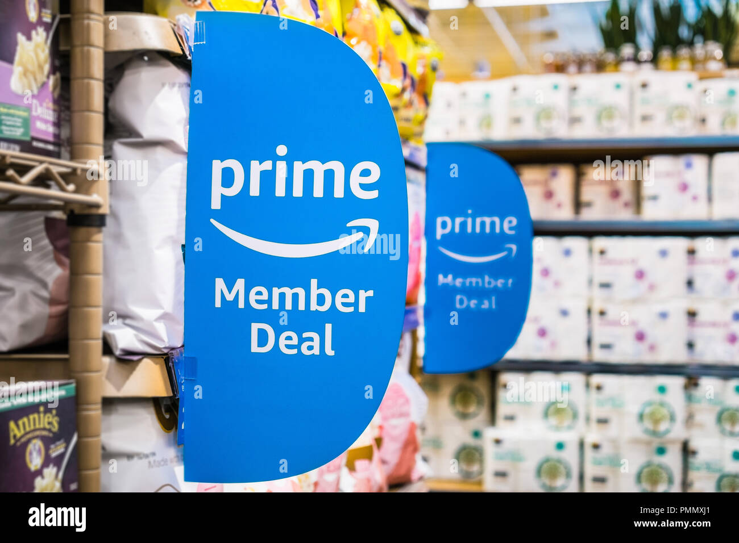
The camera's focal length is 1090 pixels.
the spot at <320, 144> ↔ the blue plastic sign holder at pixel <289, 248> distance: 94 mm.
sensor-to-spot at <320, 144> distance: 941 mm.
d(the smaller blue sign at pixel <474, 258>, the spot at <680, 28>): 984 mm.
true distance the white plastic wrapped package at pixel <147, 208> to the spot at <62, 49>: 164 mm.
estimated depth of the smaller blue sign at pixel <474, 258>: 1588 mm.
farther-by the spot at <680, 28> vs the spot at <145, 144>: 1280 mm.
